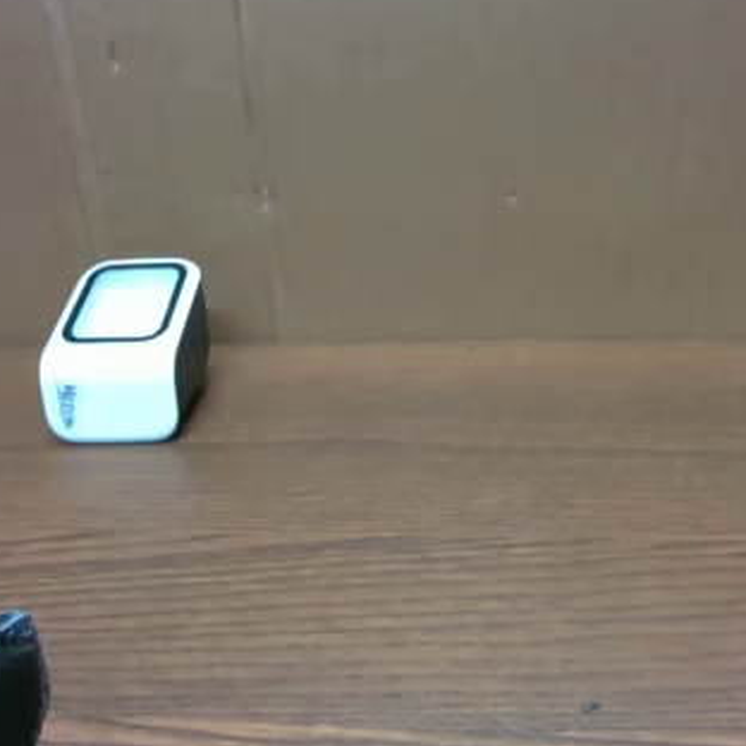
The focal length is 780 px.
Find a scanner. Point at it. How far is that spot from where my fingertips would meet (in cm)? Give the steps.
Where the fingertips would meet: pixel (412, 656), depth ≈ 9.5 cm
Scanner: pixel (127, 352), depth ≈ 49.8 cm
Forward = object depth − fingertip depth = 49.8 − 9.5 = 40.3 cm
Right of the fingertips ≈ -18.4 cm
Down from the fingertips ≈ -4.7 cm
Straight-line distance = √(forward² + right² + down²) = √(40.3² + (-18.4)² + (-4.7)²) = 44.6 cm
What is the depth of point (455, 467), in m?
0.47
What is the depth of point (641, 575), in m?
0.38
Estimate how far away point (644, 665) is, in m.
0.33
